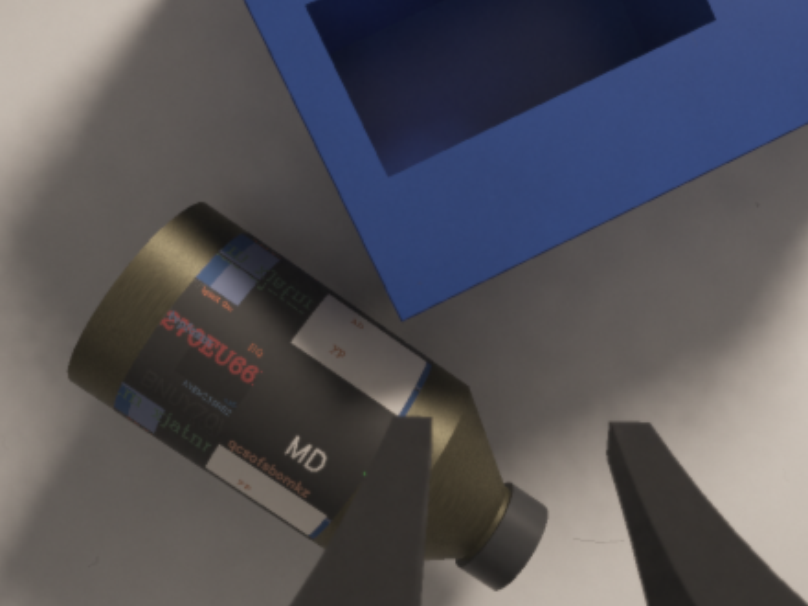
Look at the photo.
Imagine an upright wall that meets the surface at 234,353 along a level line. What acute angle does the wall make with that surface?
79°
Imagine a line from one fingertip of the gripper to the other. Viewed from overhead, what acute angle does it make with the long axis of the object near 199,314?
34°
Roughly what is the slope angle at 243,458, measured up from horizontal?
32°
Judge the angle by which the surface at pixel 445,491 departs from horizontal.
37°
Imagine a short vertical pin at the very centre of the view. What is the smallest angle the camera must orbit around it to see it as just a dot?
2°
